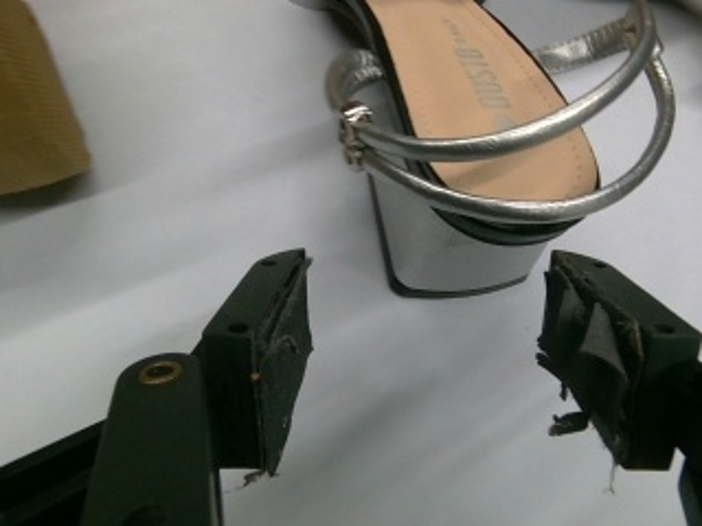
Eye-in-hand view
- straight-line distance the thin ankle straps at 516,143 to the spot at pixel 25,47: 121 millimetres
- farther from viewpoint the thin ankle straps at 516,143 vs the spot at pixel 180,178: The spot at pixel 180,178
- the spot at pixel 584,395 camera depth: 81 millimetres
- 3D dist the spot at pixel 332,268 to the spot at pixel 1,347: 94 millimetres
- Euclidean the spot at pixel 180,178–the spot at pixel 97,294: 47 millimetres
- the spot at pixel 97,294 depth estimate: 145 millimetres
- the spot at pixel 1,347 observed depth: 135 millimetres
- sensor-to-spot at pixel 321,448 distance: 129 millimetres
